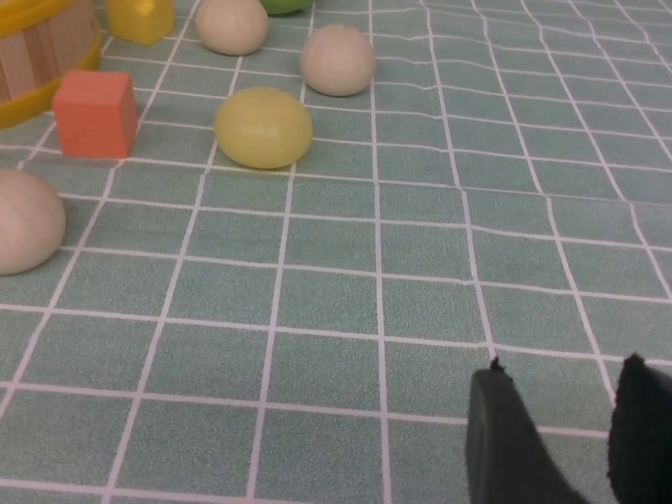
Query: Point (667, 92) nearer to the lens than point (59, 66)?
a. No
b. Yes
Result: a. No
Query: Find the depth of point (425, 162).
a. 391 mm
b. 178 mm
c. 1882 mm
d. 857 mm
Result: a. 391 mm
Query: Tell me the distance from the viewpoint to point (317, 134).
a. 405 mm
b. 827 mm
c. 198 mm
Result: a. 405 mm
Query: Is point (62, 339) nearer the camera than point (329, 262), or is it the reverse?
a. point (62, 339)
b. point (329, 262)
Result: a. point (62, 339)
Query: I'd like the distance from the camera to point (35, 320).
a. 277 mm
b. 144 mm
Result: a. 277 mm
